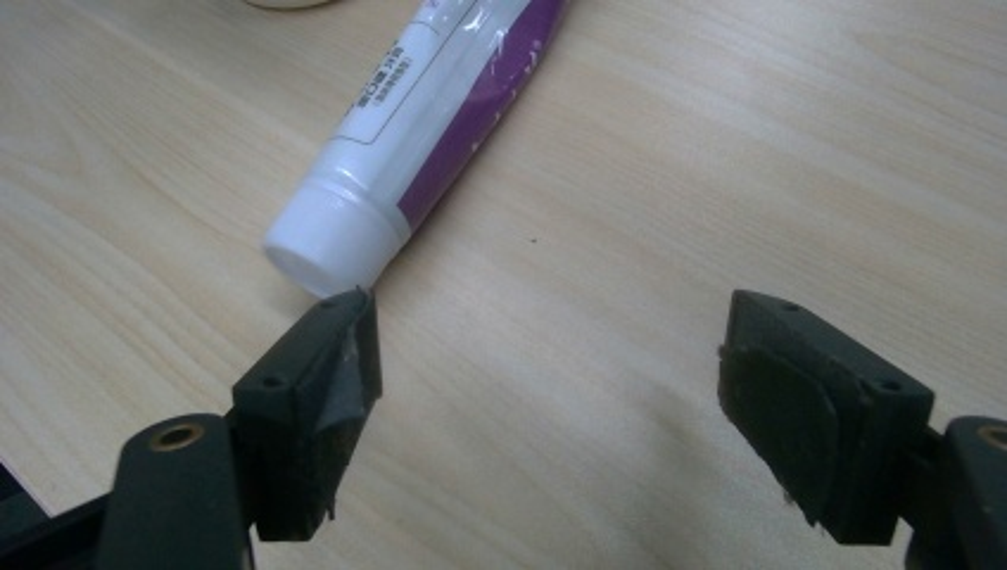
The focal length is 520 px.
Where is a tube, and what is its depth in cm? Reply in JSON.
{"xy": [450, 77], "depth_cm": 14.0}
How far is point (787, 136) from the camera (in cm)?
16.1
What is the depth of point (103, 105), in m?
0.18
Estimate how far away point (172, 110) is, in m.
0.17
